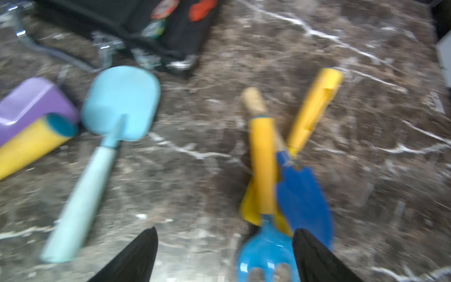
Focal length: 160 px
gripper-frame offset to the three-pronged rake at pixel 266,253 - Right by 47 mm, then down by 91 mm, then forward by 45 mm
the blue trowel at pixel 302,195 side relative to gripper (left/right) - Right
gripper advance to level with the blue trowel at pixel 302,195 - 85 mm
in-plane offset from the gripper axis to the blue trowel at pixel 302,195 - Right by 95 mm, then down by 49 mm
